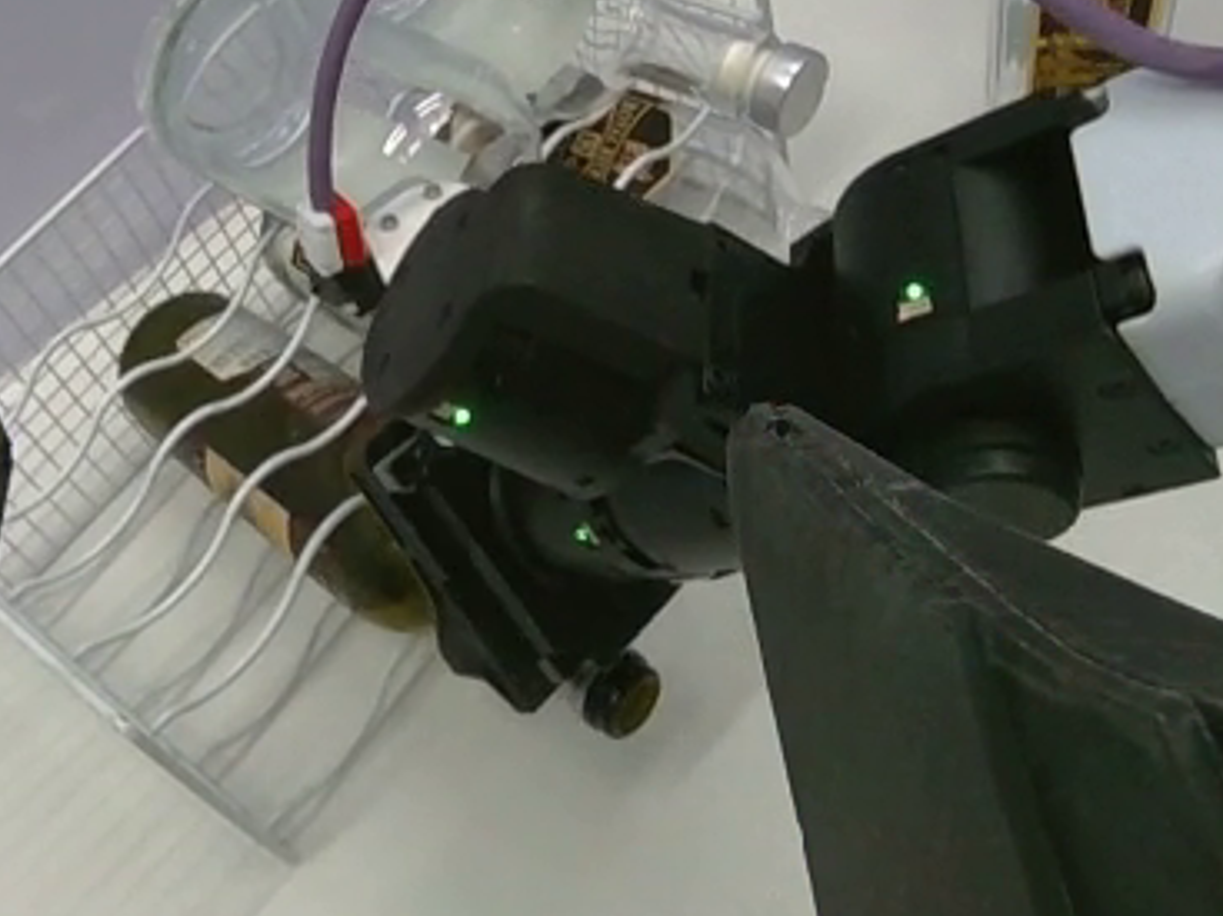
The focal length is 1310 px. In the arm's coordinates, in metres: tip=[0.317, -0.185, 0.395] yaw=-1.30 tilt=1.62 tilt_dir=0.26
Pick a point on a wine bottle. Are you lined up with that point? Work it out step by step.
Wine bottle: pixel (361, 567)
Spot straight below the gripper: below the picture
Error right in the picture ≈ -0.106 m
Error up in the picture ≈ 0.178 m
Picture right, in the arm's axes = (cos(yaw), sin(yaw)) = (cos(-1.30), sin(-1.30)) = (0.267, -0.964)
Picture up, in the arm's axes = (-sin(yaw), cos(yaw)) = (0.964, 0.267)
Move = error right × picture right + error up × picture up = -0.106 × (0.267, -0.964) + 0.178 × (0.964, 0.267) = (0.143, 0.150) m
New position = tip + move = (0.317, -0.185) + (0.143, 0.150) = (0.460, -0.035) m
Distance to move = √(0.143² + 0.150²) = 0.207 m
Lined up (within 0.02 m)? 0.207 ≥ 0.02, so no
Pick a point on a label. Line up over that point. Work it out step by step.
Label: pixel (634, 128)
Spot straight below the gripper: below the picture
Error right in the picture ≈ 0.027 m
Error up in the picture ≈ 0.331 m
Picture right, in the arm's axes = (cos(yaw), sin(yaw)) = (cos(-1.30), sin(-1.30)) = (0.267, -0.964)
Picture up, in the arm's axes = (-sin(yaw), cos(yaw)) = (0.964, 0.267)
Move = error right × picture right + error up × picture up = 0.027 × (0.267, -0.964) + 0.331 × (0.964, 0.267) = (0.326, 0.062) m
New position = tip + move = (0.317, -0.185) + (0.326, 0.062) = (0.643, -0.123) m
Distance to move = √(0.326² + 0.062²) = 0.332 m
Lined up before moving (within 0.02 m)? 0.332 ≥ 0.02, so no
